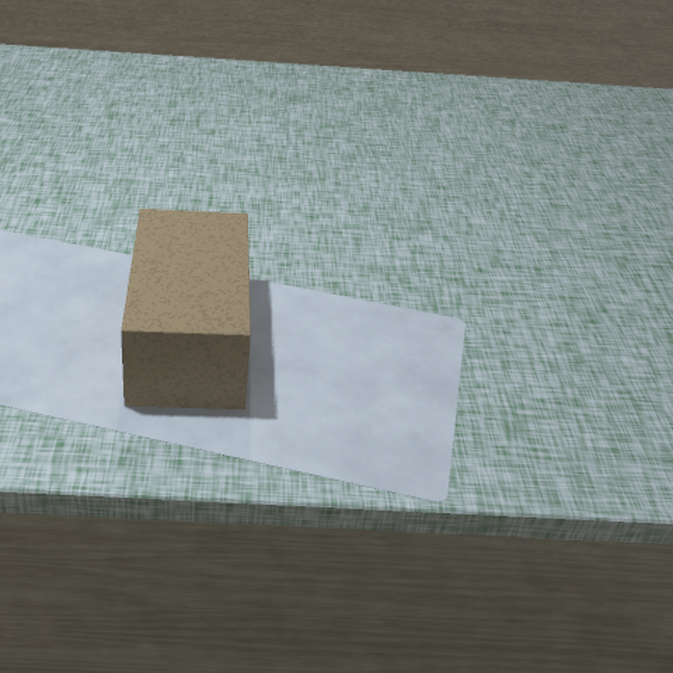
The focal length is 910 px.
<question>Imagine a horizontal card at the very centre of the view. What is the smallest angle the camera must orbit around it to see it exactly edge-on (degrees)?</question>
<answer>38 deg</answer>
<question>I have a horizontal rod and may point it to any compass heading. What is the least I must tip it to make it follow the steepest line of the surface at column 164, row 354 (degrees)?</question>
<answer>90 deg</answer>
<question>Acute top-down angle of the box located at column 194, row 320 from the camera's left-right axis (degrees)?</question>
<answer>85 deg</answer>
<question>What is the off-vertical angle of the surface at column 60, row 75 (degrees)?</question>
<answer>90 deg</answer>
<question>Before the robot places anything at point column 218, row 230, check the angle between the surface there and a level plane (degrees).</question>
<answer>0 deg</answer>
